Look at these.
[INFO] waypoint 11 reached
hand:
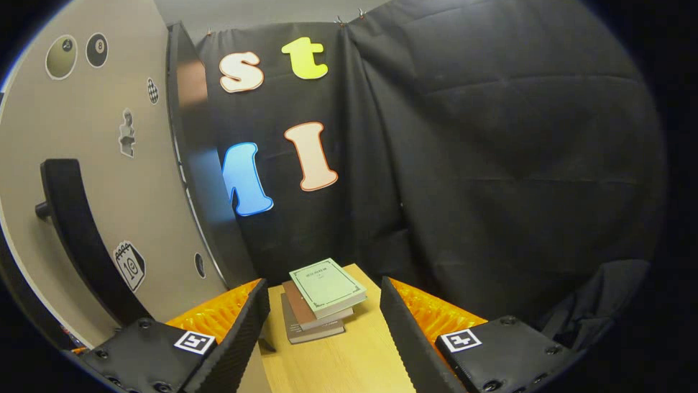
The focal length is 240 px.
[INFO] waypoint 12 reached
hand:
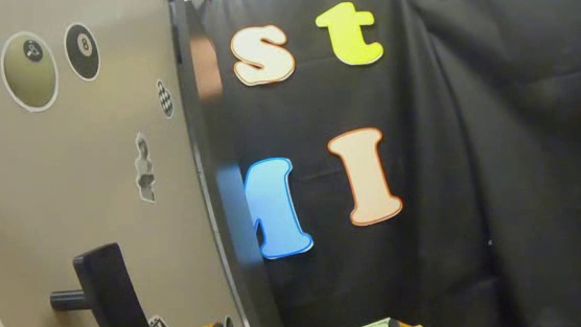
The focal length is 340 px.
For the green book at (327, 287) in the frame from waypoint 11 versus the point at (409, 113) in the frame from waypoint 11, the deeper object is the point at (409, 113) in the frame from waypoint 11.
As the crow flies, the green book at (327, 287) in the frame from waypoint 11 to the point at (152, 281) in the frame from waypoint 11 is 52 cm.
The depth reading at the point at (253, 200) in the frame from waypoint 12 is 83 cm.
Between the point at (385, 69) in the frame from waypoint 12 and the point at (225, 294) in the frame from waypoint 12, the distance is 85 cm.
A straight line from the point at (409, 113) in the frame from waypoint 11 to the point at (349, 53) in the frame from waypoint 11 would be 44 cm long.
